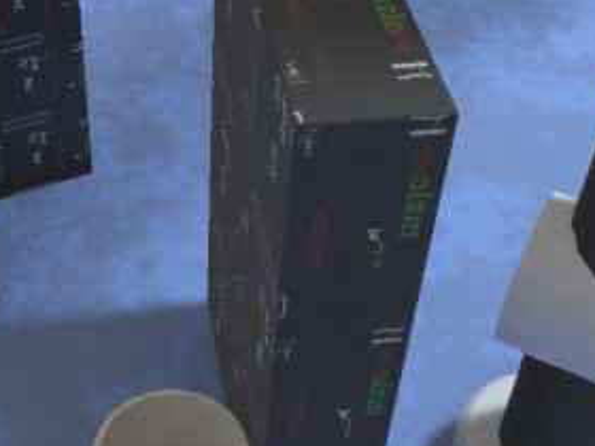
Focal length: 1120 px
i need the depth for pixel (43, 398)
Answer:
65.8 centimetres, roughly.
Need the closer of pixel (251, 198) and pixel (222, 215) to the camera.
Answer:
Pixel (251, 198) is the nearer one.
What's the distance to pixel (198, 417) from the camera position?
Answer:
It's roughly 57.4 centimetres from the lens.
